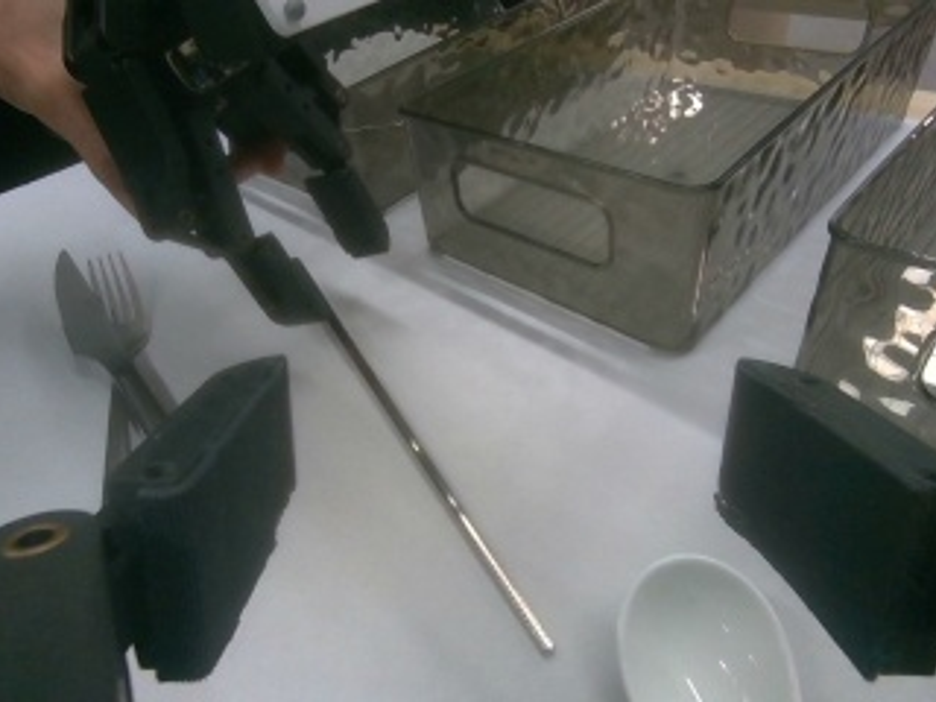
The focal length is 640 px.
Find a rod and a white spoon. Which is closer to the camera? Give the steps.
Rod: at (431, 469), depth ≈ 23.1 cm
White spoon: at (703, 639), depth ≈ 16.6 cm
Depths: 16.6 < 23.1
Closer to the camera: white spoon
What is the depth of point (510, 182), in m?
0.282
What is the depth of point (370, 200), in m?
0.276
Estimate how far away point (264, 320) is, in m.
0.314
